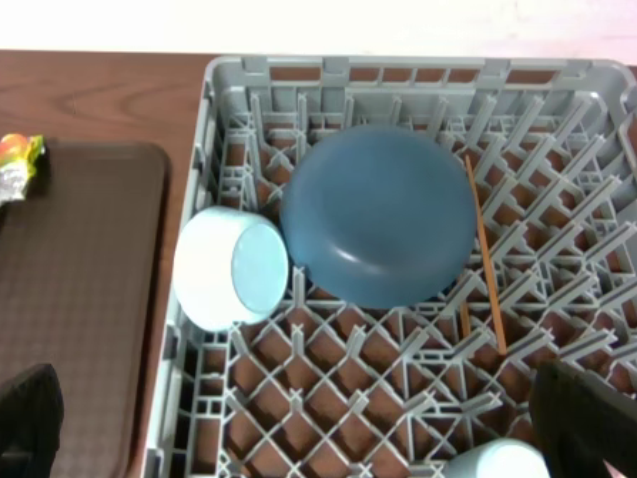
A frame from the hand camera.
Q: Which is the more faraway one, the spot at <546, 395> or the spot at <345, 353>?
A: That would be the spot at <345, 353>.
Q: In this picture, how far from the camera is the spot at <230, 70> (cm)?
A: It's roughly 54.2 centimetres from the lens.
Q: Answer this for the image: the spot at <351, 363> closer to the camera than the spot at <617, 173>? Write 1 for yes and 0 for no.
A: 1
Q: How far from the camera would you say the spot at <215, 19> is (cm)?
A: Close to 62.2 centimetres.
Q: Looking at this photo, what's the depth of the spot at <104, 253> (cm)?
A: I'd estimate 51.7 centimetres.
